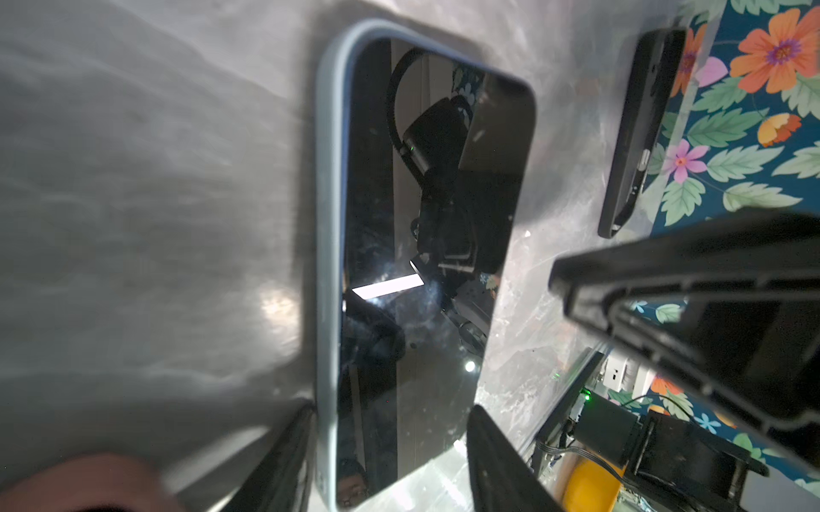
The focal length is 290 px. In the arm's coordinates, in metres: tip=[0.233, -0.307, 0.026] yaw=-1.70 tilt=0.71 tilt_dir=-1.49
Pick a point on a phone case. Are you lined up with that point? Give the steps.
Phone case: pixel (327, 222)
Where the gripper would land if it went straight down: (377, 409)
Error right in the picture: about -0.012 m
Error up in the picture: about 0.063 m
Picture right, in the arm's axes = (cos(yaw), sin(yaw)) = (cos(-1.70), sin(-1.70)) = (-0.129, -0.992)
Picture up, in the arm's axes = (-sin(yaw), cos(yaw)) = (0.992, -0.129)
Move = error right * picture right + error up * picture up = -0.012 * (-0.129, -0.992) + 0.063 * (0.992, -0.129) = (0.064, 0.004) m
Target = tip + move = (0.233, -0.307) + (0.064, 0.004) = (0.297, -0.303) m
Length of the move = sqrt(0.064^2 + 0.004^2) = 0.064 m
Lined up (within 0.02 m)? 0.064 >= 0.02, so no
